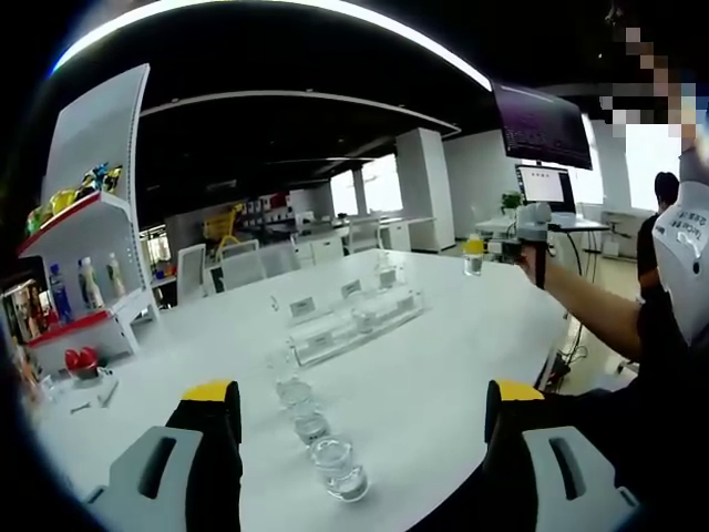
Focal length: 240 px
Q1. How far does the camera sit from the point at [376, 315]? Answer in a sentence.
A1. The point at [376, 315] lies at roughly 519 millimeters from the camera.

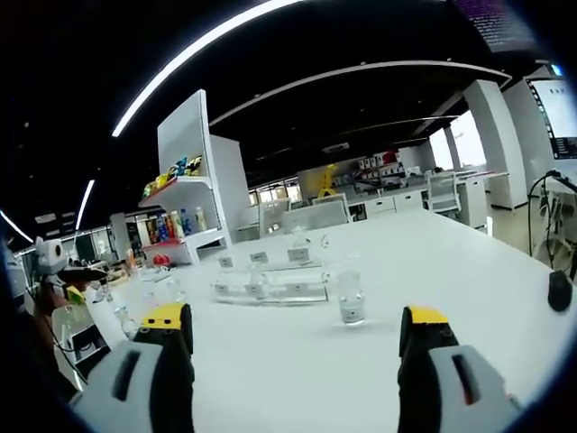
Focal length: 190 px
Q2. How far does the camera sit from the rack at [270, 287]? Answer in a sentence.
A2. The rack at [270, 287] lies at roughly 424 millimeters from the camera.

